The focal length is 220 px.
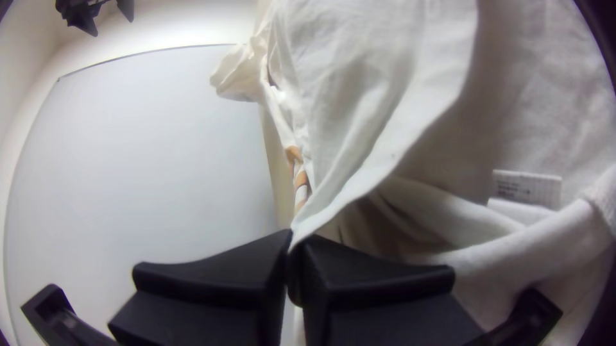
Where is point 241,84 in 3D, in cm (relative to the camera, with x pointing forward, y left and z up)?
(41.9, 10.5, 19.2)

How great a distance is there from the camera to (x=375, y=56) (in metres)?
0.09

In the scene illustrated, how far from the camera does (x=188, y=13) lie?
3.683 feet

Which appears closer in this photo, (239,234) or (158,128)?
(239,234)

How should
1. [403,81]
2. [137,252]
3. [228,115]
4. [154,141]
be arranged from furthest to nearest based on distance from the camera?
[228,115], [154,141], [137,252], [403,81]

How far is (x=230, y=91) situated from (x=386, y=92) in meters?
0.41

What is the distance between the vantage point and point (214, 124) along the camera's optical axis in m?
0.70

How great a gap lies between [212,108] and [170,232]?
1.496ft

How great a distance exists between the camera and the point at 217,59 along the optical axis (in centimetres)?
88.8

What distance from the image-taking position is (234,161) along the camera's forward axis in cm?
64.6

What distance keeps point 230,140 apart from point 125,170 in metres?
0.36

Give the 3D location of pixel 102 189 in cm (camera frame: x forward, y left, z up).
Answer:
(49.3, 58.1, -3.7)

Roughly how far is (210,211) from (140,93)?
603mm

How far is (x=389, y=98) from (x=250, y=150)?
2.020 ft

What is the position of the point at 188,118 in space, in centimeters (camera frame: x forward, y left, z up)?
(68.7, 36.0, 20.2)

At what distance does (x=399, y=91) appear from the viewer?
8.8 cm

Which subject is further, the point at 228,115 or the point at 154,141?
the point at 228,115

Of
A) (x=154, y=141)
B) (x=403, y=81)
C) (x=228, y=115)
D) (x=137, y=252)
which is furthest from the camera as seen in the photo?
(x=228, y=115)

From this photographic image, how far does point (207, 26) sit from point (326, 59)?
1.37 metres

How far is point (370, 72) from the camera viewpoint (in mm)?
96

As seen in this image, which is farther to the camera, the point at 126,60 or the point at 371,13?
the point at 126,60

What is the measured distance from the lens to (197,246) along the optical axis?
1.647ft

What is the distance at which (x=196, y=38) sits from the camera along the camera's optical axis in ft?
3.15
